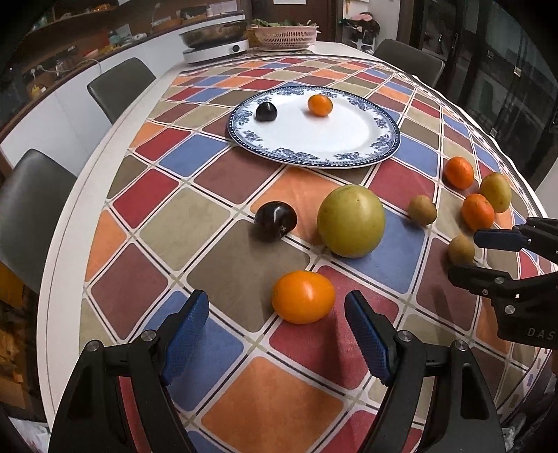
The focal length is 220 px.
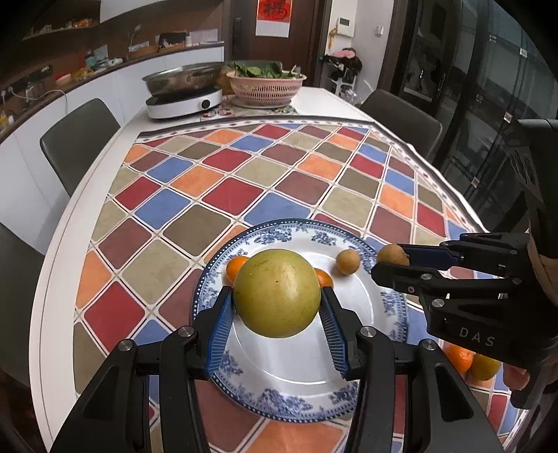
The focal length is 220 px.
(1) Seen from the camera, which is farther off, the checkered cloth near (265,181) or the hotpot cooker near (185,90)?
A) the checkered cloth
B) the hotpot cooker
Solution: B
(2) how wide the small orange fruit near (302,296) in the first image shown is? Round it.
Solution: 4 centimetres
